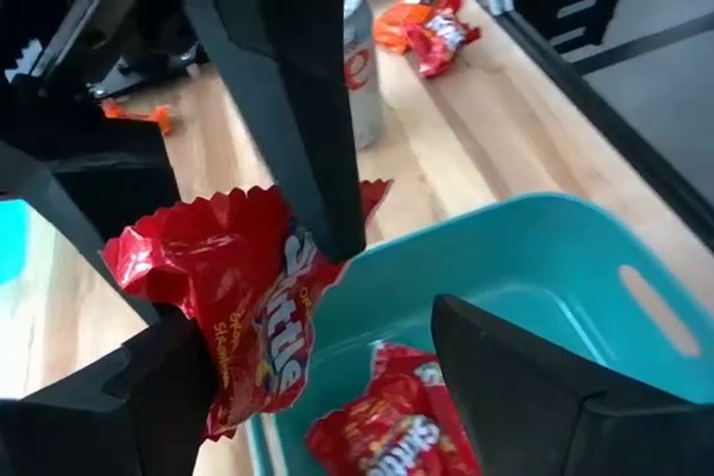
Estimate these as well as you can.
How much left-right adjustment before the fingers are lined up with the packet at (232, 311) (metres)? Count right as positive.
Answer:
-0.023
